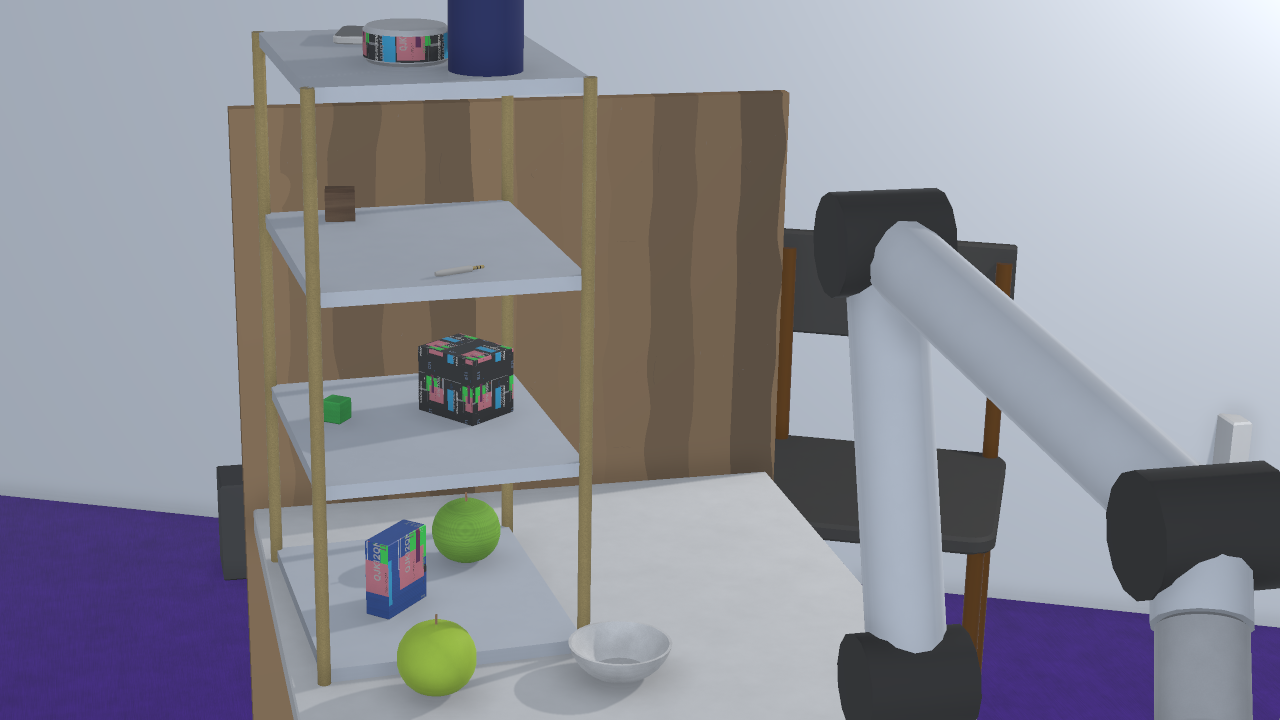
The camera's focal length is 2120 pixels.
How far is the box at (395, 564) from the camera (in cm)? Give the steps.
Actual size ≈ 9.5 cm
Edges: (395, 524), (396, 614)
Size in the image = √((396 − 395)² + (614 − 524)²) = 90 px
Distance = focal length × actual size ÷ size in the image = 2120 × 9.5 ÷ 90 = 223.8 cm
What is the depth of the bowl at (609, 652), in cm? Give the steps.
Actual size ≈ 9.9 cm
Edges: (571, 652), (669, 652)
Size in the image = 669 − 571 = 98 px
Distance = focal length × actual size ÷ size in the image = 2120 × 9.9 ÷ 98 = 214.2 cm
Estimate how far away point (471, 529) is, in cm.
233.3
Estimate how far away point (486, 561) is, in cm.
237.6
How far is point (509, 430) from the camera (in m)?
2.21
